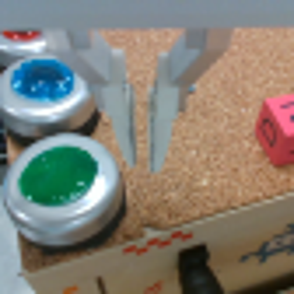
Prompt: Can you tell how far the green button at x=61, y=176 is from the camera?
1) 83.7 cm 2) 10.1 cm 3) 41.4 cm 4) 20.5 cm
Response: 4

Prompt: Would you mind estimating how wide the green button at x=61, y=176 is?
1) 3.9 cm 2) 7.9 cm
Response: 1

